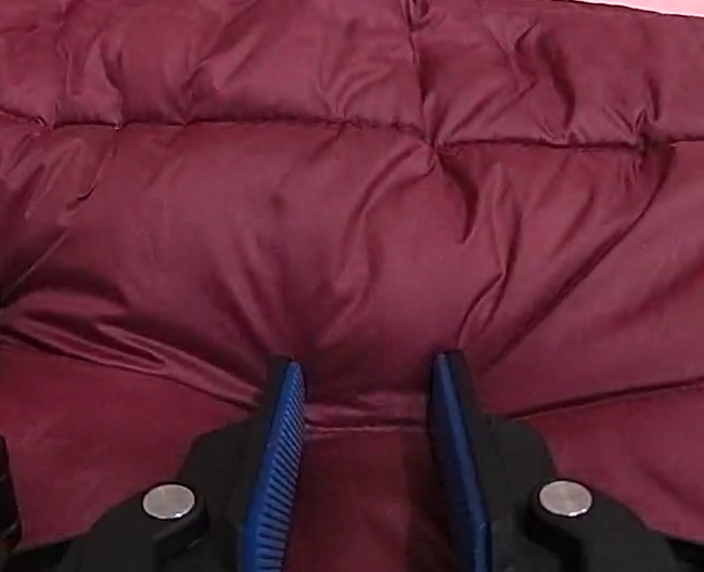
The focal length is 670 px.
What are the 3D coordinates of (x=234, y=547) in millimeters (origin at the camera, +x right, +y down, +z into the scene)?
(-14, 32, 75)

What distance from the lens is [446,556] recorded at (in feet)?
0.32

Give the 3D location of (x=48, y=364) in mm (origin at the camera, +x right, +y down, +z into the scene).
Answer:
(-61, 17, 124)

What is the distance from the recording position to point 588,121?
0.14 metres

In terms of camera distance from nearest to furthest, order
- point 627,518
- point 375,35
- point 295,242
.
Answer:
point 627,518 → point 295,242 → point 375,35

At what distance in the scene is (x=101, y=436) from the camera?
0.11m

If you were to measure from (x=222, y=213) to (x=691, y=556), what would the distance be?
99 millimetres

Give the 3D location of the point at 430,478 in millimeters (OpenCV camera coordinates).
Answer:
(13, 34, 112)

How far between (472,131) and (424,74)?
0.067 feet

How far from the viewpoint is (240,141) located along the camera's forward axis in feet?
0.44

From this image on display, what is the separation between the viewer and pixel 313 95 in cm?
14.0

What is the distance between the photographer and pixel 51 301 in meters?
0.13

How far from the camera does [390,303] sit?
12.1 centimetres

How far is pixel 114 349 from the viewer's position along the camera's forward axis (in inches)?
4.95

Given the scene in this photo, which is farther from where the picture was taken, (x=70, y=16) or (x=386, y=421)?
(x=70, y=16)

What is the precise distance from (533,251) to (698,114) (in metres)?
0.06

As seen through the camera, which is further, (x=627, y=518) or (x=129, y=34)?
(x=129, y=34)

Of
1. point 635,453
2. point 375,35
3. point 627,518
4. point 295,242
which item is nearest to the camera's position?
point 627,518

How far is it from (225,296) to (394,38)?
7.5 cm

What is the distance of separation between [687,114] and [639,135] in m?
0.01

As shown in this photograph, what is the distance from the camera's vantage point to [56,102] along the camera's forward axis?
0.478 feet

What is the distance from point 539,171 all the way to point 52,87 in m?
0.12

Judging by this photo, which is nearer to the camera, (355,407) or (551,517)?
(551,517)
